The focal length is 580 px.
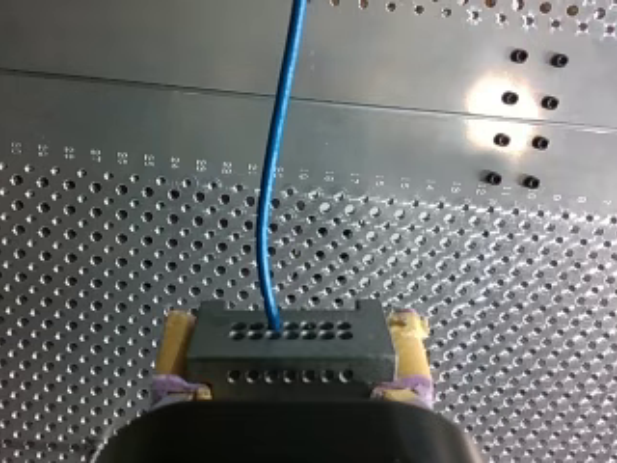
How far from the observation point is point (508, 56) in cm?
43.6

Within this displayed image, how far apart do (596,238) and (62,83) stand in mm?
431

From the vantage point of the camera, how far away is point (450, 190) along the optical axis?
462mm

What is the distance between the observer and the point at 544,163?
0.459 m

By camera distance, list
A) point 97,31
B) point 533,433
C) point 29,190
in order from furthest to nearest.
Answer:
point 533,433 → point 29,190 → point 97,31

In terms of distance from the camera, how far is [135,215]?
17.87 inches

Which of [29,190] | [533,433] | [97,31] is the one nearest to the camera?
[97,31]

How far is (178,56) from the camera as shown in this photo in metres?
0.423

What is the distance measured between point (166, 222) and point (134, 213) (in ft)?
0.087

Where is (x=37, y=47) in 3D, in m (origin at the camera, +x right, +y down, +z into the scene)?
(-0.195, -0.132, 0.416)

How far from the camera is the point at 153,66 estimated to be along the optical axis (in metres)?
0.424

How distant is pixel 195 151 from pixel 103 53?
9.5cm

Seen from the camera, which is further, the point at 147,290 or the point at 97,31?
the point at 147,290

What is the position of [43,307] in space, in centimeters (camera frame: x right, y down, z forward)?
(-21.9, 6.3, 47.2)

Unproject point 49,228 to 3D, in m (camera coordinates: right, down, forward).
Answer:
(-0.205, -0.002, 0.454)

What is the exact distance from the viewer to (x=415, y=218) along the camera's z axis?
0.467 m

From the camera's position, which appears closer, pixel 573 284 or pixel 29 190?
pixel 29 190

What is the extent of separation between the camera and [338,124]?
443 mm

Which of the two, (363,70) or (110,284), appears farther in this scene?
(110,284)

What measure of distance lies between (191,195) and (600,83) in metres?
0.318

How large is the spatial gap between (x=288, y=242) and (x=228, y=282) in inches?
2.38

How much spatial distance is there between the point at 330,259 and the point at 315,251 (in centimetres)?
1.4

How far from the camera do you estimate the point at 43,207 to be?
45.3cm
